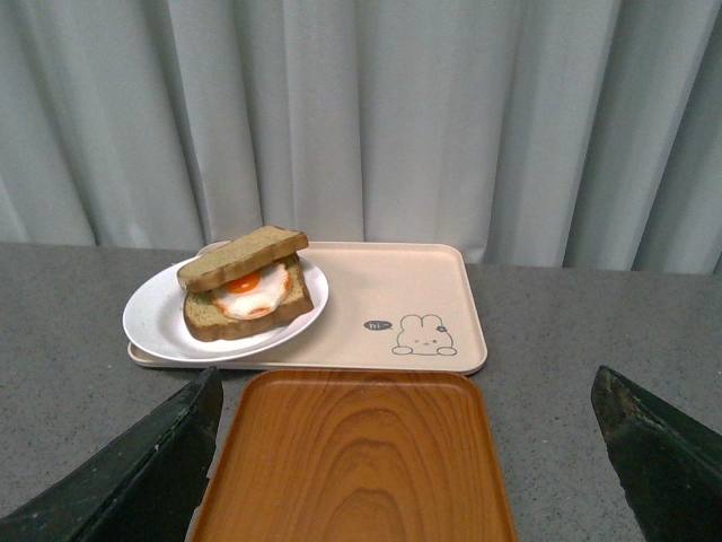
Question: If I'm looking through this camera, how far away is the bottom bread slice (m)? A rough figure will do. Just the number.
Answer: 0.49

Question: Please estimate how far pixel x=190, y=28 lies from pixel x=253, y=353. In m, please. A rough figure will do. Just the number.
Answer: 0.38

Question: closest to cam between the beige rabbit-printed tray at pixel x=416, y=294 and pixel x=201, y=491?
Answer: pixel x=201, y=491

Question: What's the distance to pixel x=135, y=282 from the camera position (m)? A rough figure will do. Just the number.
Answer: 0.60

